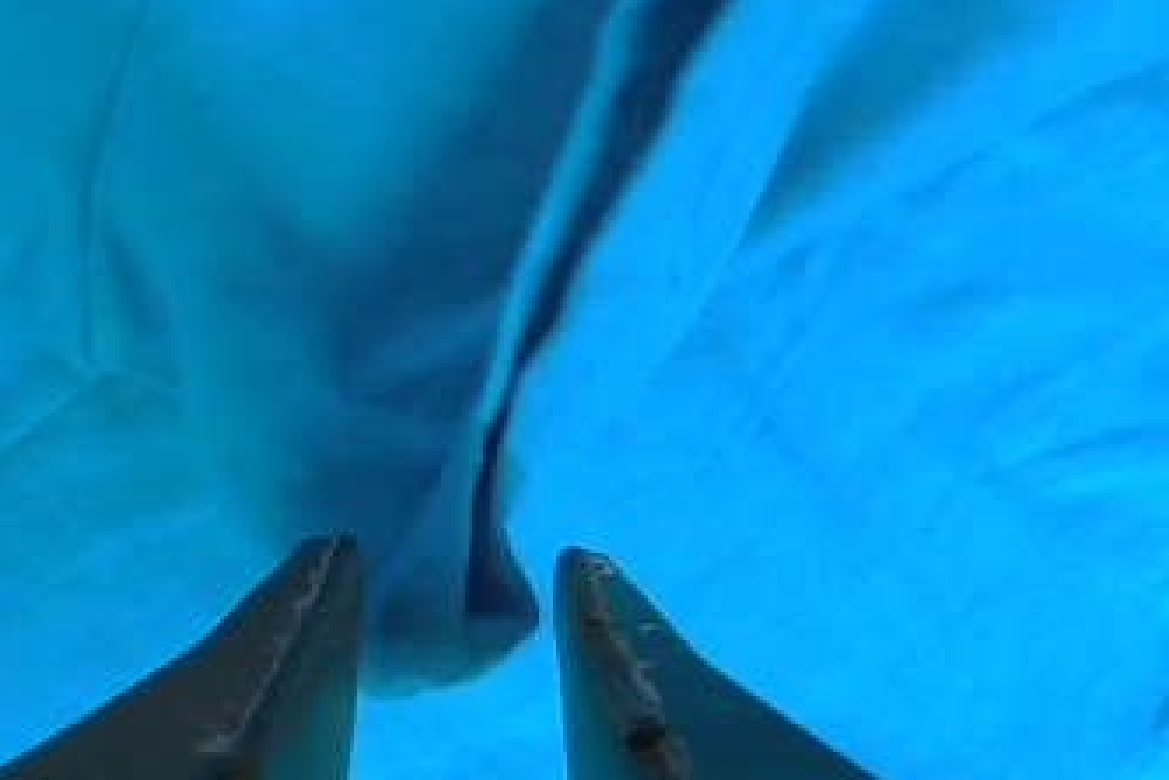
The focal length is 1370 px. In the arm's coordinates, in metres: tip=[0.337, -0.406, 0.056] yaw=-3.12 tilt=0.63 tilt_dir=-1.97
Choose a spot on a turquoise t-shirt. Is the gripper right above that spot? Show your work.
Turquoise t-shirt: pixel (400, 424)
Spot straight below the gripper: (416, 518)
Error right in the picture: about 0.000 m
Error up in the picture: about 0.009 m
Picture right, in the arm's axes = (cos(yaw), sin(yaw)) = (cos(-3.12), sin(-3.12)) = (-1.000, -0.022)
Picture up, in the arm's axes = (-sin(yaw), cos(yaw)) = (0.022, -1.000)
Move = error right * picture right + error up * picture up = 0.000 * (-1.000, -0.022) + 0.009 * (0.022, -1.000) = (0.000, -0.009) m
New position = tip + move = (0.337, -0.406) + (0.000, -0.009) = (0.337, -0.415) m
Length of the move = sqrt(0.000^2 + (-0.009)^2) = 0.009 m
Lined up (within 0.02 m)? 0.009 < 0.02, so yes
